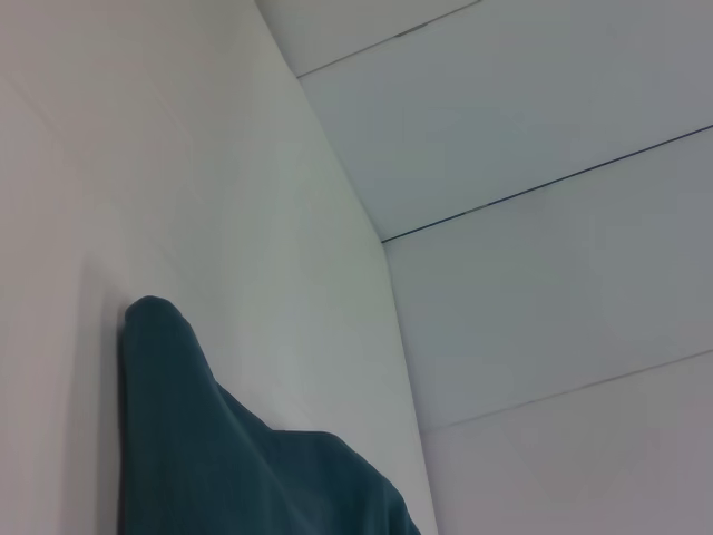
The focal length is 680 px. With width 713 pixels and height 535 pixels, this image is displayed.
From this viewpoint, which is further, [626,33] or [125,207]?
[626,33]

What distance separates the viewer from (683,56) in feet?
3.183

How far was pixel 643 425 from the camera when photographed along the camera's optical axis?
0.862 metres

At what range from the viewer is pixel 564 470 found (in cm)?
86.9

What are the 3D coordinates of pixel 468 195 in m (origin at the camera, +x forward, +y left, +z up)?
(1.127, -0.198, 0.127)

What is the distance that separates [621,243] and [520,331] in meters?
0.200

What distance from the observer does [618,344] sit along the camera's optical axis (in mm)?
932

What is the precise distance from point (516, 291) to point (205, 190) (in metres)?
0.664

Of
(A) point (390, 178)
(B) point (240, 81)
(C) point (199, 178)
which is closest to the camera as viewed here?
(C) point (199, 178)

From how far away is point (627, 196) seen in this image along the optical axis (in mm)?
1055

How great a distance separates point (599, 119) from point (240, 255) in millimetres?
731

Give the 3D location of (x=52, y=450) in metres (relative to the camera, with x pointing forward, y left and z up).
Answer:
(0.255, 0.110, -0.067)

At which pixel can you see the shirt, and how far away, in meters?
(223, 446), 0.293 meters

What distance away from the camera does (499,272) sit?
107.1 cm

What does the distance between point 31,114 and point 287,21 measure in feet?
2.004

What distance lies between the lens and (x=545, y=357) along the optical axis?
963 millimetres

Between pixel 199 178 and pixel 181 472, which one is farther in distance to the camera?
pixel 199 178

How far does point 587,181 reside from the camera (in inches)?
43.22
